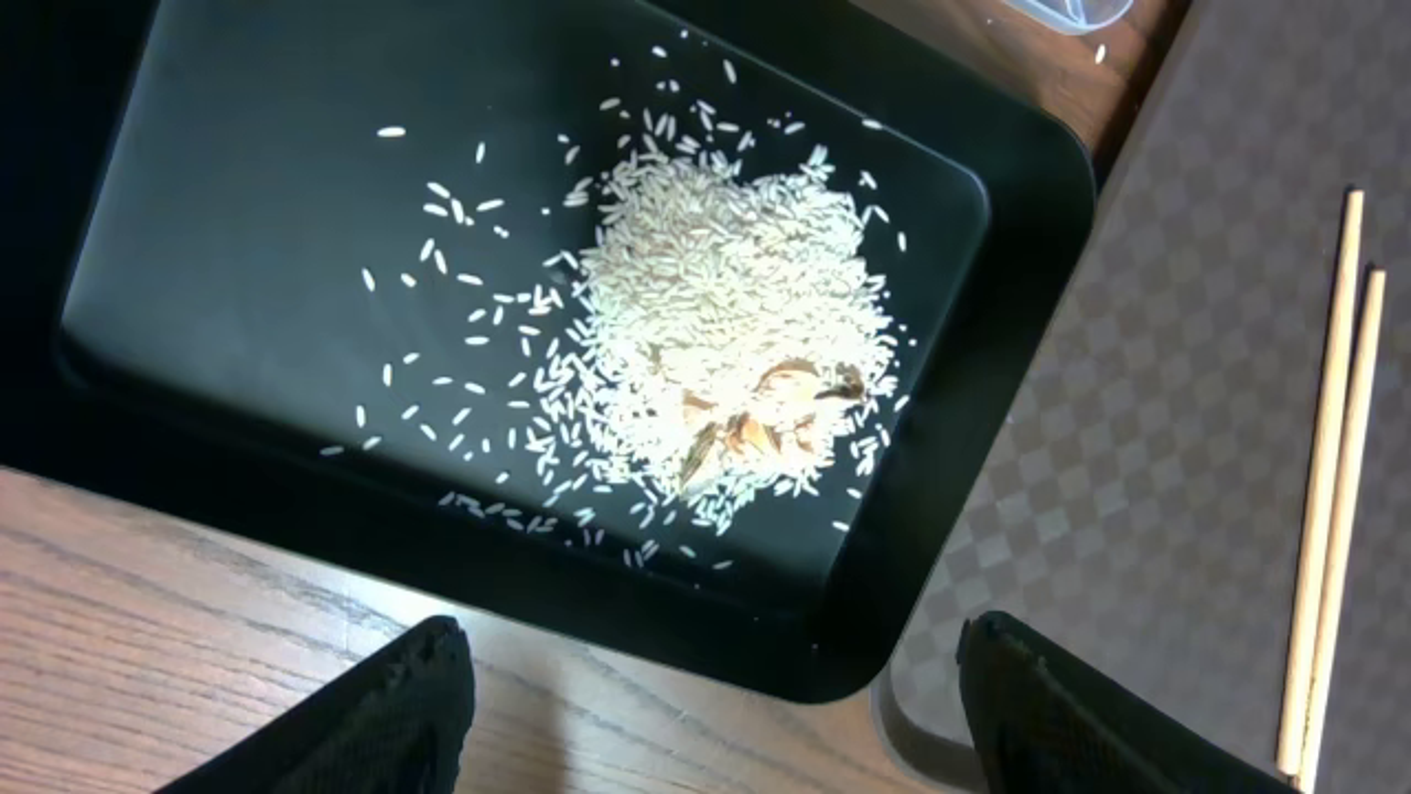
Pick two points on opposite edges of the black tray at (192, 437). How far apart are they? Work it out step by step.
Actual span ≈ 26.5 cm
Edge pixels: (120, 142), (1004, 410)
Apparent span = √((1004 - 120)² + (410 - 142)²) = 924 px
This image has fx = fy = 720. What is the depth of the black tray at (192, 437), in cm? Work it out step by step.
Depth = focal length × actual span / apparent span = 720 × 26.5 / 924 = 20.6 cm
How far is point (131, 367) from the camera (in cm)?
20.4
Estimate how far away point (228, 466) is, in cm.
20.6
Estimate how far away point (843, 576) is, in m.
0.251
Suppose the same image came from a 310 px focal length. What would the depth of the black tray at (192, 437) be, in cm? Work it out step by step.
Depth = focal length × actual span / apparent span = 310 × 26.5 / 924 = 8.9 cm
